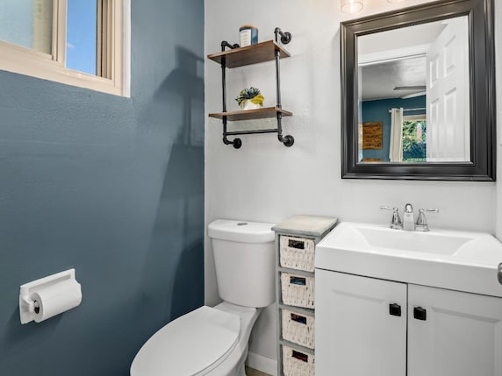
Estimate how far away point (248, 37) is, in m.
1.574
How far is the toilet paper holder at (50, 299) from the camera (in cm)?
100.4
